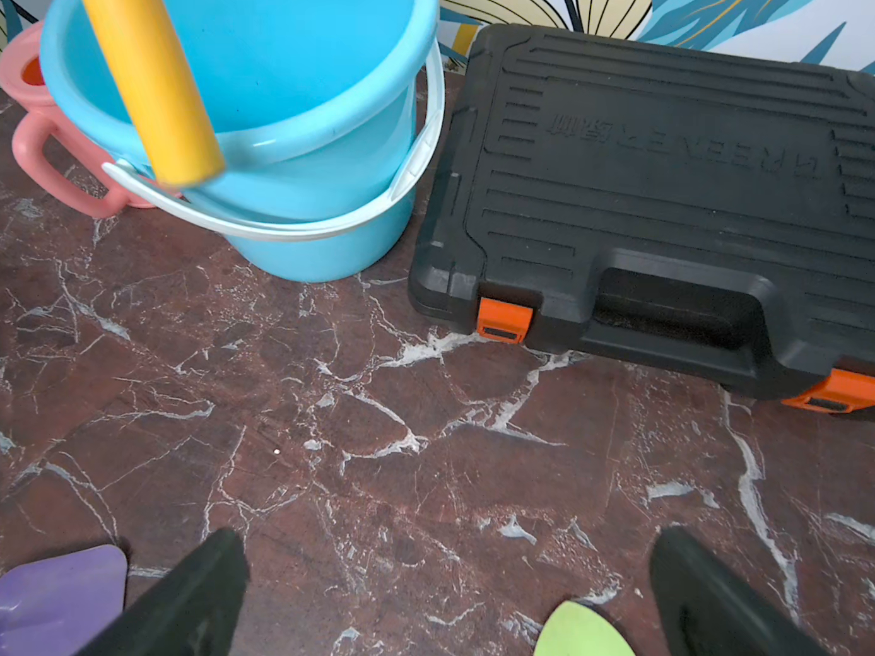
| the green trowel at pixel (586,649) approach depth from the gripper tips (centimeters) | 8.5 |
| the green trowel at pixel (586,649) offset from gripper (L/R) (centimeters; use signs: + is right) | 8.5 |
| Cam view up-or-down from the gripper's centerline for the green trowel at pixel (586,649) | down |
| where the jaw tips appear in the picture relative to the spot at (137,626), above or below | above |
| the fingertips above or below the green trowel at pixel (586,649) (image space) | above |
